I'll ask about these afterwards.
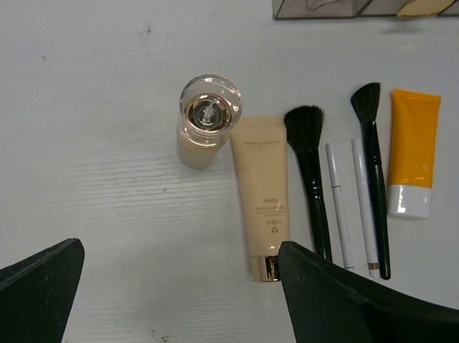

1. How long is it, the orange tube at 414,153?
approximately 117 millimeters
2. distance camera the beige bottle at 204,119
approximately 193 millimeters
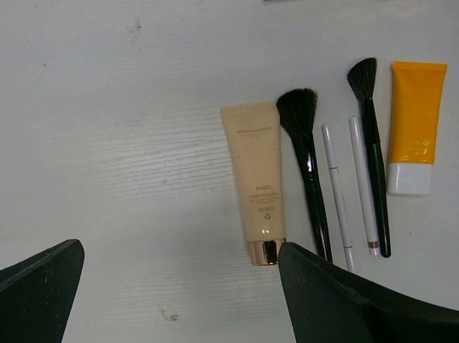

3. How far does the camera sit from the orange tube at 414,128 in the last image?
approximately 281 millimeters
